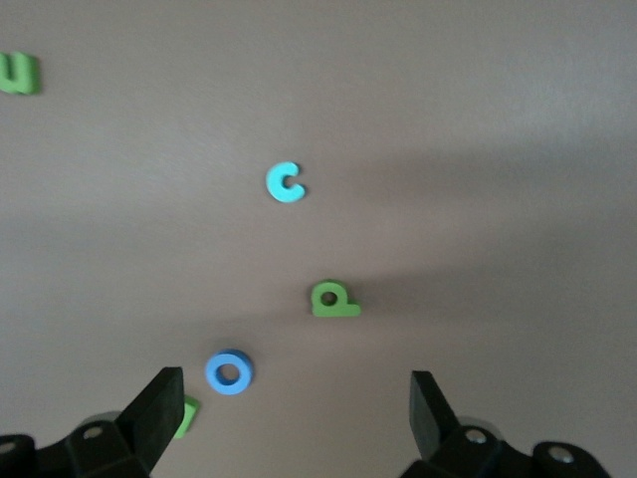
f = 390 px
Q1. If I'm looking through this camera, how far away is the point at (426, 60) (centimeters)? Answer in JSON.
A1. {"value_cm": 23.7}

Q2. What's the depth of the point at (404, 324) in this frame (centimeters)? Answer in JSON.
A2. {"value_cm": 27.1}

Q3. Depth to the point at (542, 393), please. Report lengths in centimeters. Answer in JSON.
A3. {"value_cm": 27.7}

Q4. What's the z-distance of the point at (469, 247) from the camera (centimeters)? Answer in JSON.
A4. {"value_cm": 25.9}

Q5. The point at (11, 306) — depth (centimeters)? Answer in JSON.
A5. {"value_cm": 28.2}

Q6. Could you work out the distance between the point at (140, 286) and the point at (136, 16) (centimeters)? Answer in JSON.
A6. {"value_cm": 17.7}

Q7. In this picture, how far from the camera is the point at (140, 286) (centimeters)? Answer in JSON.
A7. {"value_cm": 27.4}

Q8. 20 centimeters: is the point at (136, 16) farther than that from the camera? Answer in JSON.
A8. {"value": true}

